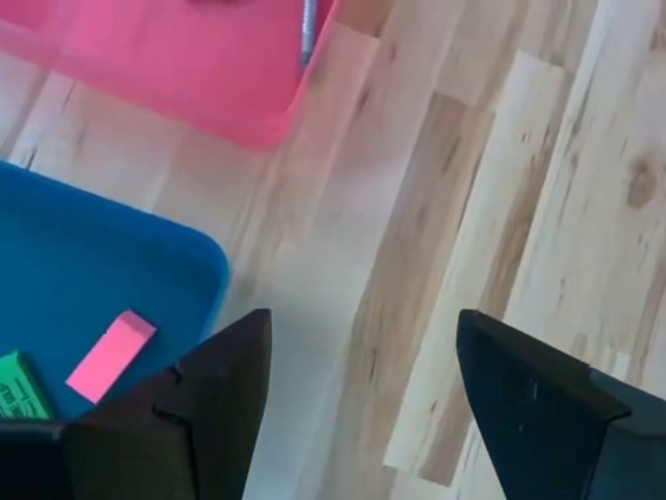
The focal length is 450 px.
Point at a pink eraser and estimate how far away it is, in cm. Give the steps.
Location: (117, 347)
Edge pixels: (79, 394), (142, 318)
Size in the image = √((142 - 79)² + (394 - 318)²) = 99 px
Actual size ≈ 5.2 cm
Depth = focal length × actual size / size in the image = 450 × 5.2 / 99 = 23.6 cm
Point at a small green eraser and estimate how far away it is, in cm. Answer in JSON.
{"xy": [13, 388], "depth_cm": 24.1}
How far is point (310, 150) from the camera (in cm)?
28.0
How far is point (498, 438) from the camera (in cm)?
8.7
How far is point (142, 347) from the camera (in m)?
0.251
